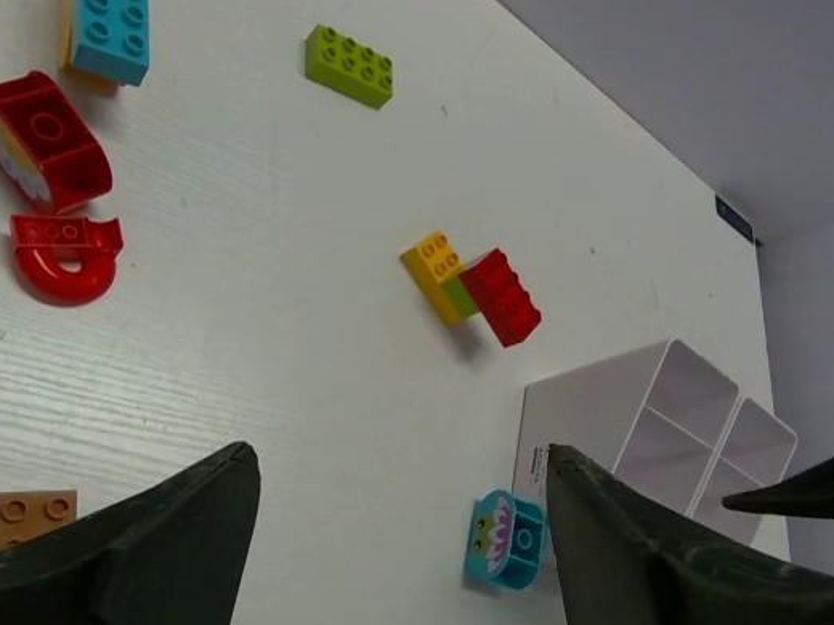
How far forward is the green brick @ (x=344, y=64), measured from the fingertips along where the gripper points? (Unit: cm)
around 37.4 centimetres
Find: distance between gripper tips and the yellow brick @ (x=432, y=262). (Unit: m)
around 0.327 metres
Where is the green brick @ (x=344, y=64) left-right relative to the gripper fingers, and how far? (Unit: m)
left 0.053 metres
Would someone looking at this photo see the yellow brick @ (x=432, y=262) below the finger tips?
no
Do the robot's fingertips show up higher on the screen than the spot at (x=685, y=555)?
yes
